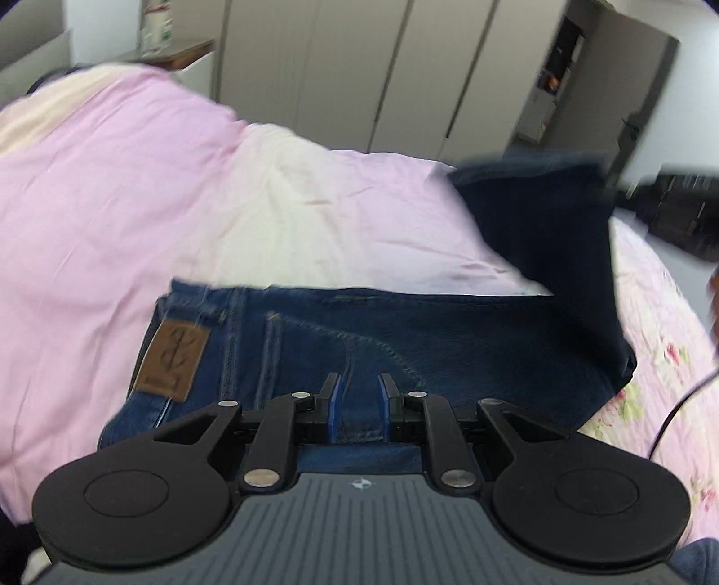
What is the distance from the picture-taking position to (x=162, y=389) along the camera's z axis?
0.218 meters

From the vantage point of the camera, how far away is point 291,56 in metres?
1.247

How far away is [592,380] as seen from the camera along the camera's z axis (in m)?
0.354

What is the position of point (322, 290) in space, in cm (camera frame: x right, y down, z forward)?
(-4.2, -0.9, 35.5)

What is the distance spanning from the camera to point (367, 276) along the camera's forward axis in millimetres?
412

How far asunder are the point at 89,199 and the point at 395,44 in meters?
1.538

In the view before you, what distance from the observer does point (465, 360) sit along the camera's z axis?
0.346m

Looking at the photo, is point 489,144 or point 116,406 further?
point 489,144

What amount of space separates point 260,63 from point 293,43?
0.184 metres

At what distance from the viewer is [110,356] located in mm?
237

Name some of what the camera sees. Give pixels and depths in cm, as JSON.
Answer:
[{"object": "pink bedspread", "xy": [112, 216], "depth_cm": 30.5}, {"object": "jeans", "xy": [314, 334], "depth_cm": 30.9}]

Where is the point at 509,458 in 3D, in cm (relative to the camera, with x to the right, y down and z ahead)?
(3.4, 3.7, 6.6)

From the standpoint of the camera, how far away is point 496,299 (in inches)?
16.74

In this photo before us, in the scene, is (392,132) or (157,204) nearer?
(157,204)

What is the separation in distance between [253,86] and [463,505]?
176.2cm

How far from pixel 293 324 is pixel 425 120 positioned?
1.657 m

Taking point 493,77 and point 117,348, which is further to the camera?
point 493,77

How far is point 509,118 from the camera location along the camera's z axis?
1.592 meters
